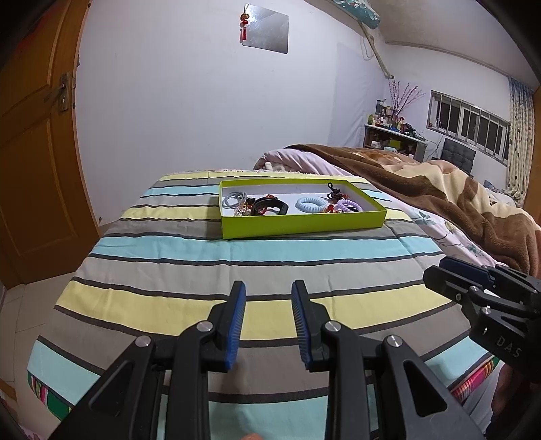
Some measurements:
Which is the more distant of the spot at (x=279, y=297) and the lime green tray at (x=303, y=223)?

the lime green tray at (x=303, y=223)

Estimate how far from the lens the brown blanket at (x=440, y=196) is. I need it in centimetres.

61.8 cm

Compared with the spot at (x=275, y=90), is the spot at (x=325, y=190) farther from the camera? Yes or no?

no

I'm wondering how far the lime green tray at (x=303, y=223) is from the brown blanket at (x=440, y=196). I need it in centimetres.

73.8 cm

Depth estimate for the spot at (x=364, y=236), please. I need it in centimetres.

31.1 cm

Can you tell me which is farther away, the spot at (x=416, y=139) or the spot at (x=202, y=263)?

the spot at (x=416, y=139)

